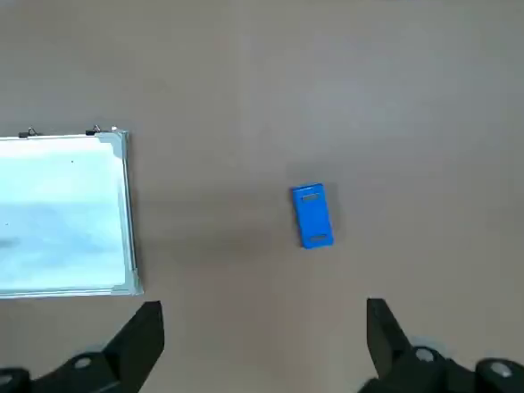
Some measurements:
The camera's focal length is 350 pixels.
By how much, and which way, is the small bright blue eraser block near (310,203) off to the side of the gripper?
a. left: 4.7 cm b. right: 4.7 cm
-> b. right: 4.7 cm
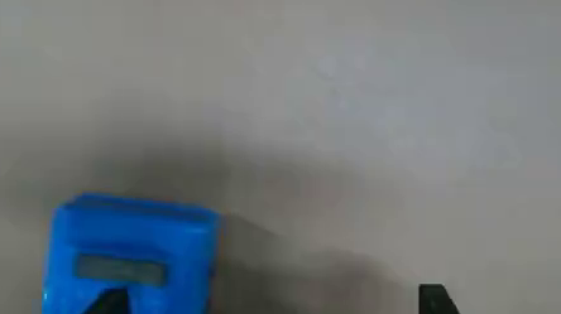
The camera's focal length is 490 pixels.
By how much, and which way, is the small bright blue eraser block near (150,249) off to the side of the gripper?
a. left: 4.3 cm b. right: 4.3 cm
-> a. left: 4.3 cm
